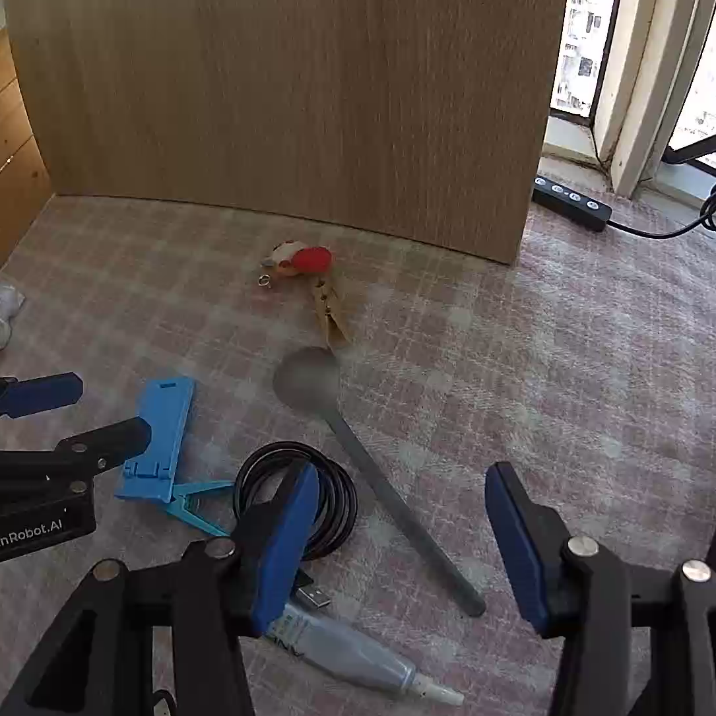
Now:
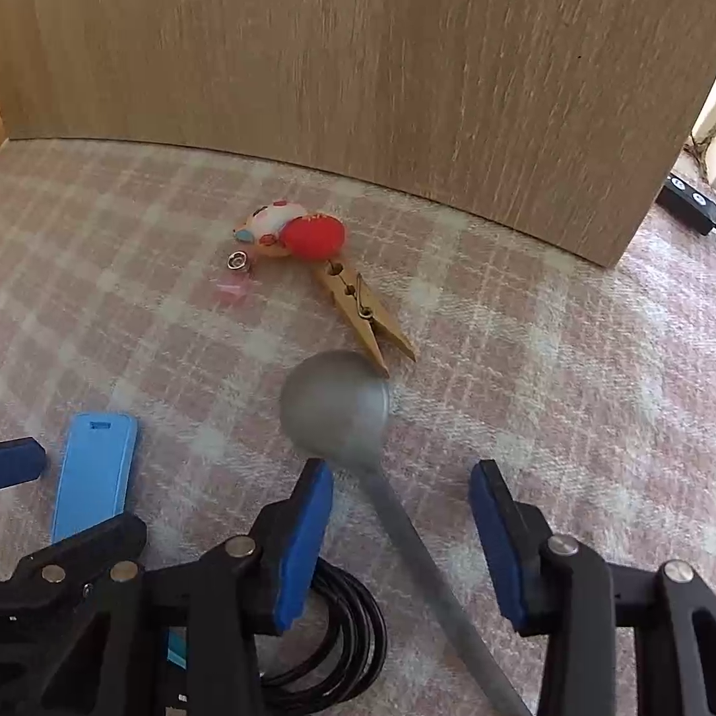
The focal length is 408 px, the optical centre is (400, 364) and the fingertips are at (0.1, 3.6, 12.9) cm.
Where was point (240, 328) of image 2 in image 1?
[266, 321]
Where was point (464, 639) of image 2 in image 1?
[409, 518]
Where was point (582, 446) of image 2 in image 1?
[489, 378]
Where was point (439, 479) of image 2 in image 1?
[391, 401]
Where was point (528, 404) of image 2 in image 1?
[449, 353]
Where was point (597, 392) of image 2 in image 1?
[500, 344]
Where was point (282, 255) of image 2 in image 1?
[292, 274]
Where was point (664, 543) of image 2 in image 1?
[563, 445]
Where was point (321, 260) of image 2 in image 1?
[315, 277]
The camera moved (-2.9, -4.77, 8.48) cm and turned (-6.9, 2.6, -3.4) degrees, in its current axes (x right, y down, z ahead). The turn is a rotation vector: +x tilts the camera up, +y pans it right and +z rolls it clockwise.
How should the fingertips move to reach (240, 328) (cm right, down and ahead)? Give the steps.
In image 1: (266, 321)
Lens distortion: small
Without the rotation = (266, 321) rotated by (6.9, -2.6, 3.4) degrees = (246, 260)
Parallax in y = 260 − 328 = -68 px
Pixels from centre = 260 − 364 = -104 px
Depth = (focal length × move down − pixels from centre × move ahead) ÷ parallax = (408 × (-4.77) − (-104) × 8.48) ÷ (-68) = (-1946.16 − (-881.92)) ÷ (-68) = -1064.24 ÷ (-68) = 15.7 cm
Right of the camera ≈ -6.5 cm
Down from the camera ≈ -1.5 cm
From the fingertips = (right, down, depth) − fingertips = (-6.5, -1.5, 15.7) − (0.1, 3.6, 12.9) = (-6.6, -5.1, 2.8) cm
Would the fingertips close on that exact spot? no
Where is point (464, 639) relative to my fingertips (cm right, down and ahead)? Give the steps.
In image 1: (409, 518)
Lens distortion: too large to triangulate
Depth ≈ 11.7 cm
Right of the camera ≈ 2.3 cm
Down from the camera ≈ 9.6 cm
From the fingertips = (right, down, depth) − fingertips = (2.3, 9.6, 11.7) − (0.1, 3.6, 12.9) = (2.2, 6.0, -1.2) cm
Would the fingertips close on that exact spot? no
